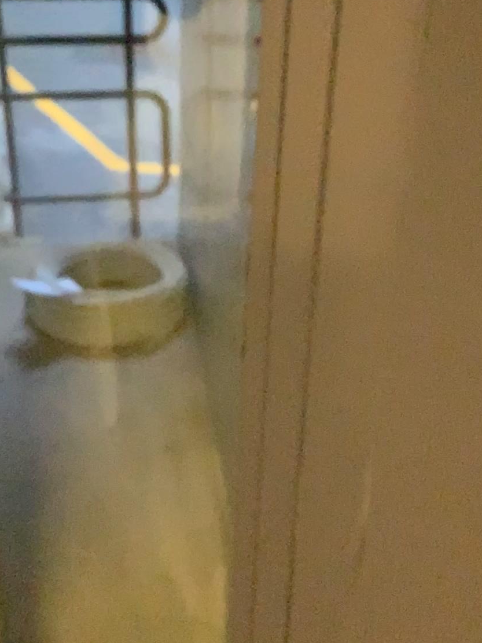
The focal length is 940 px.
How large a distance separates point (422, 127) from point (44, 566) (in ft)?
4.94

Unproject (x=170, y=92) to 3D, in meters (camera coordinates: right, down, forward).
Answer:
(-0.17, -0.55, 2.22)

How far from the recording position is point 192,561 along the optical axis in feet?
6.65

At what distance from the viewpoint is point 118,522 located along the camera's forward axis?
6.95ft

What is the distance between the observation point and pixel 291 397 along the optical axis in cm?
89

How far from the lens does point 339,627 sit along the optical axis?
3.44ft

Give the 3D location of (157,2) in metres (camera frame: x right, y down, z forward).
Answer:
(-0.16, -0.61, 1.76)

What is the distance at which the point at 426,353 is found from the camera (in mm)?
880

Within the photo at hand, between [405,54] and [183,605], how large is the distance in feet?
4.74

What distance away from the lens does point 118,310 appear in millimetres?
2276

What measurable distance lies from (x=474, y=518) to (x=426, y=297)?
0.27m

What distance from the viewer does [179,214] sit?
2.59 meters

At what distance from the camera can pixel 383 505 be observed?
967mm

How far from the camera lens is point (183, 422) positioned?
2.45m

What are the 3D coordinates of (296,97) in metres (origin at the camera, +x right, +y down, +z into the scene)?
(0.04, -0.18, 0.75)
